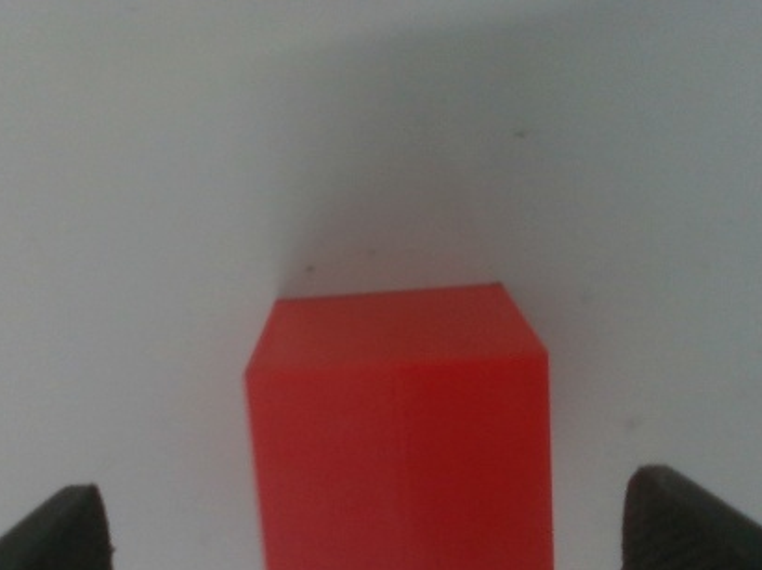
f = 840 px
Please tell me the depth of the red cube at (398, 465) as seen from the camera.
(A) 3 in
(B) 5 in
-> B
